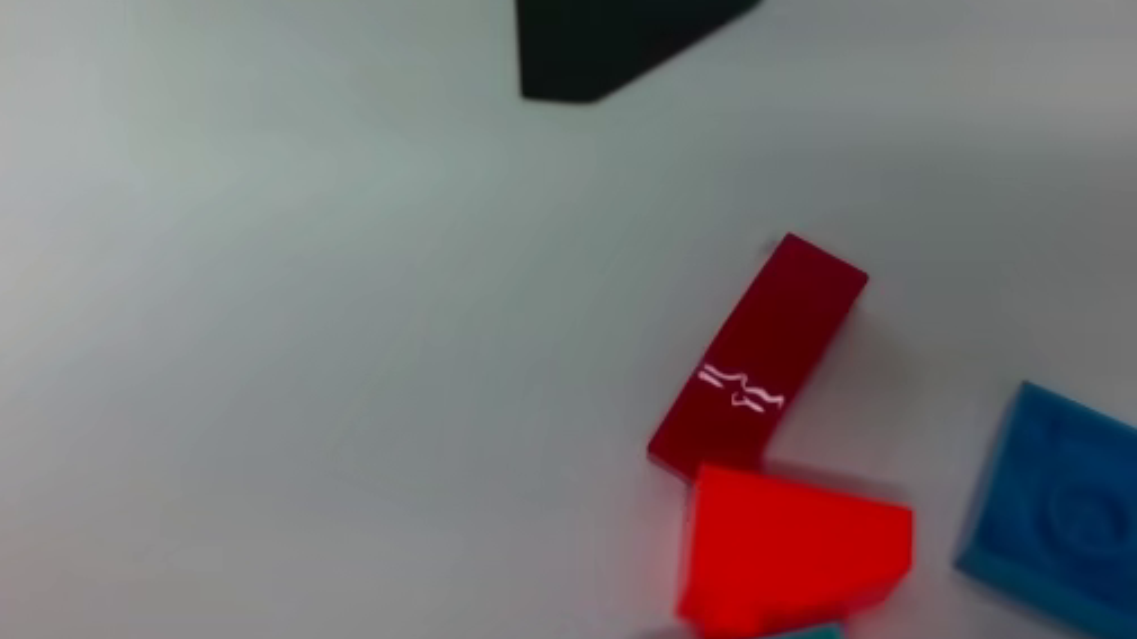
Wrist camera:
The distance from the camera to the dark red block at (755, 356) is 22 cm.
